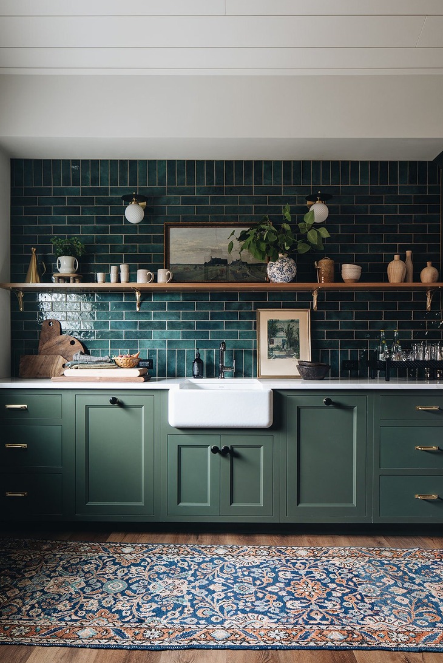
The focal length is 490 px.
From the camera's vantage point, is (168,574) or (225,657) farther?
(168,574)

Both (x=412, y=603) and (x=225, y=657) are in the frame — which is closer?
(x=225, y=657)

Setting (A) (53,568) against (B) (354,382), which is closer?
(A) (53,568)

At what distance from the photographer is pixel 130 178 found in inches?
140

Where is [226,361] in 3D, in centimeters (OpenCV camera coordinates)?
(4, 22, 350)

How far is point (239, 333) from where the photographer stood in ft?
11.5

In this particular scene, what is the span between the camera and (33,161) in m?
3.57

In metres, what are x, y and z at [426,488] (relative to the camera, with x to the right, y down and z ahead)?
(1.20, 0.92, 2.87)

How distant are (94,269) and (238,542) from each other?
2077 millimetres

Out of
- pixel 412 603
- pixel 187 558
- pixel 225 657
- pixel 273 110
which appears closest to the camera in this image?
pixel 225 657

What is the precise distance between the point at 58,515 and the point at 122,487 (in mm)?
411

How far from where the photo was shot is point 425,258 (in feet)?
11.5

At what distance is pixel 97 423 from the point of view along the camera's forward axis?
291cm

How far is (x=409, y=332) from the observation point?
3.50m

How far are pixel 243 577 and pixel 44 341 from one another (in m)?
2.10

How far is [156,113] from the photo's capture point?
3124mm

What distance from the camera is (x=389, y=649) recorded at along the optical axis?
6.12ft

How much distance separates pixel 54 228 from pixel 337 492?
2622mm

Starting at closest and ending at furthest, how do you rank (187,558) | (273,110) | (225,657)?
1. (225,657)
2. (187,558)
3. (273,110)

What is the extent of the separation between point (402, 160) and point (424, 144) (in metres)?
0.29

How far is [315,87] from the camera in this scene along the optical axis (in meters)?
3.10

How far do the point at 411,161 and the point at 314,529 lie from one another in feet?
8.55

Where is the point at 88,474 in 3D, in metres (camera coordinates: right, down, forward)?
(-0.78, 0.85, 2.91)
